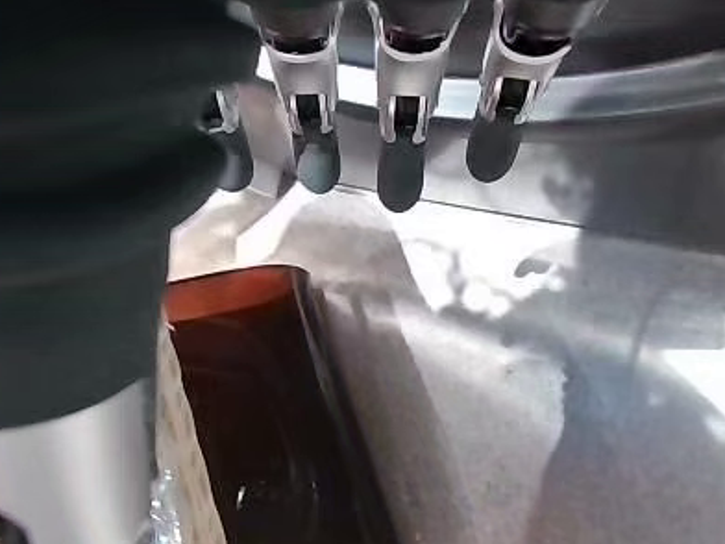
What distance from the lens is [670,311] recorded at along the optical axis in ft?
1.616

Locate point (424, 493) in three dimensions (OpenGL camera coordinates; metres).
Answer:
(0.062, -0.222, -0.571)

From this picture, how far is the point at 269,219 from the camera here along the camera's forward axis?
0.796 m

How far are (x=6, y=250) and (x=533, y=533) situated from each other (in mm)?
544

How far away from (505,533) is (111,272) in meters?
0.541

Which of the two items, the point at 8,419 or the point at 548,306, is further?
the point at 548,306

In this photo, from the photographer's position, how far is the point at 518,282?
0.566 metres

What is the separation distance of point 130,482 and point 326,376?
569 millimetres

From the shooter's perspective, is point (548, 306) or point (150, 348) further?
point (548, 306)

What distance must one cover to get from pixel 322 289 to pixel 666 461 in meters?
0.400

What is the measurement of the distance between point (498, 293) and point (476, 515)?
8.37 inches

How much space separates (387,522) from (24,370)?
0.585 m

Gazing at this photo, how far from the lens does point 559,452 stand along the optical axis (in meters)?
0.513

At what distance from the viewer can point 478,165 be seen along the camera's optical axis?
0.182 metres

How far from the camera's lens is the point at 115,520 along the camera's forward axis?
0.246 ft

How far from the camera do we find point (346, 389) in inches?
25.79

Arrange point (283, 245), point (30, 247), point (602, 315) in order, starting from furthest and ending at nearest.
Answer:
1. point (283, 245)
2. point (602, 315)
3. point (30, 247)

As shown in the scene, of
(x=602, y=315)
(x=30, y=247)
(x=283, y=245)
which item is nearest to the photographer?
(x=30, y=247)

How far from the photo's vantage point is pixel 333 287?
70.0cm

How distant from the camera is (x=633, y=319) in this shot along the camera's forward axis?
1.660 feet

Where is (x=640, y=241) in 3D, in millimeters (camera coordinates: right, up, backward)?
(232, 24, -510)

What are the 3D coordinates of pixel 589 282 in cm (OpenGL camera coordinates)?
(19.9, -1.0, -53.1)
